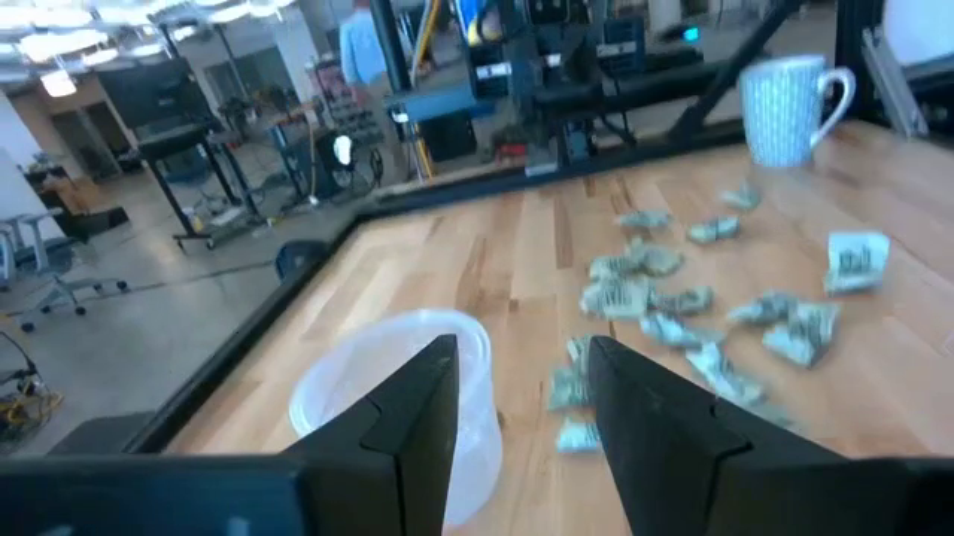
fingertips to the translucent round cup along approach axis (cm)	13.2
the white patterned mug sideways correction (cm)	right 25.5
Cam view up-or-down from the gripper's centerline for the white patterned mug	up
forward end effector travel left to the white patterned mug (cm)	35.8
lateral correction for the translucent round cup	left
